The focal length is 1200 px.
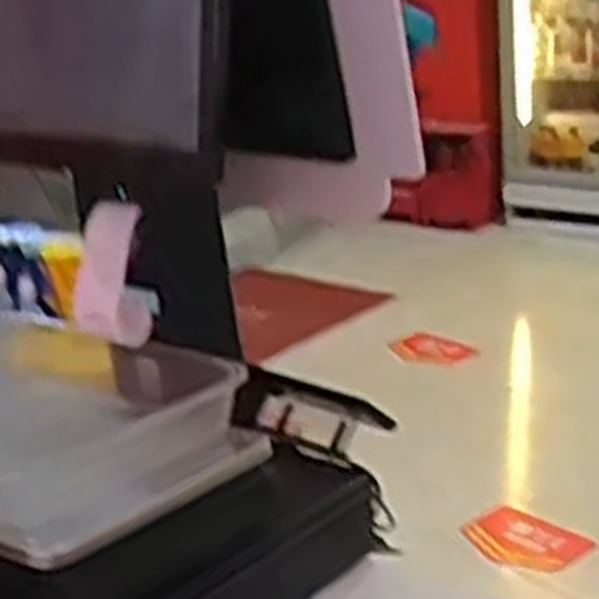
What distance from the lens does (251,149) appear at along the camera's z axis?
1.155 metres

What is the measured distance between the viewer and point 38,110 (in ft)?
3.579

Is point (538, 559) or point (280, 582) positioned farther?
point (538, 559)

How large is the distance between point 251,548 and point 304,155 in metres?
0.361

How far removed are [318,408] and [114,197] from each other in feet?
0.985

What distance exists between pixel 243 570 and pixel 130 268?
11.85 inches

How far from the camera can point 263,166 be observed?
1166mm

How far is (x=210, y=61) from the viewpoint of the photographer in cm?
96.7

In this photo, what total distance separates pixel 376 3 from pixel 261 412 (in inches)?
17.88

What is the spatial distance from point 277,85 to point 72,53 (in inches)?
7.15

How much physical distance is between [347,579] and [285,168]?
392 mm

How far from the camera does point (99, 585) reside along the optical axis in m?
0.931

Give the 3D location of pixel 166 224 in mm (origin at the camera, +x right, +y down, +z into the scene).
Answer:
(-119, -66, 1115)

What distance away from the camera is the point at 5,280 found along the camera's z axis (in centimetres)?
150.0

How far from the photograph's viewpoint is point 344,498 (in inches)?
43.83

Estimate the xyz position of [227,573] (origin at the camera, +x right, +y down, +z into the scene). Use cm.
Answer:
(-6.1, 23.1, 99.9)

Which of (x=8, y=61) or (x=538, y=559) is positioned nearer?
(x=8, y=61)

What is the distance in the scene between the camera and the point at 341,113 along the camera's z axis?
3.511ft

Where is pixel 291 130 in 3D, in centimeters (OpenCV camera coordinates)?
(-0.6, -15.2, 112.2)

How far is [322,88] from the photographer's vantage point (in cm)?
107.8
